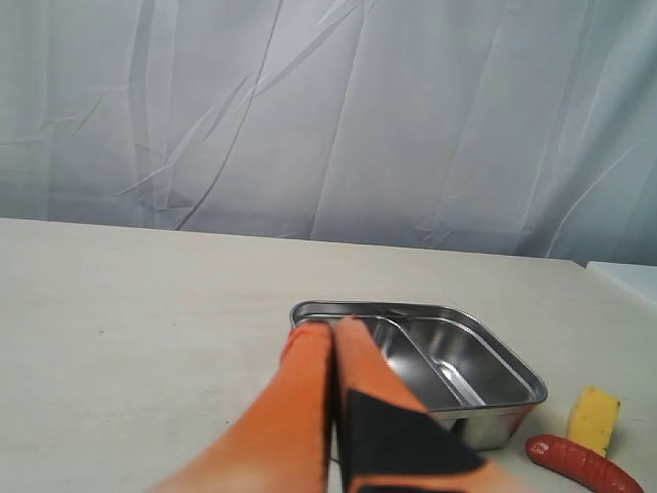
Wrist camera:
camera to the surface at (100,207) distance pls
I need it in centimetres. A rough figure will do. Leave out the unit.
71

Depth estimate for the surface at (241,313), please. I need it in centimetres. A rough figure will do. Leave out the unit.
54

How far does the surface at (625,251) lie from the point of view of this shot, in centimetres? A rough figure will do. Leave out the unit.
112

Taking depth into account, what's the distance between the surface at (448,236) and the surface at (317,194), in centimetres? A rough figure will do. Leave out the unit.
28

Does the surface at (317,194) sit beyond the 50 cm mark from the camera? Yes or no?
Yes.

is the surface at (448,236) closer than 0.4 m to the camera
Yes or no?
No.

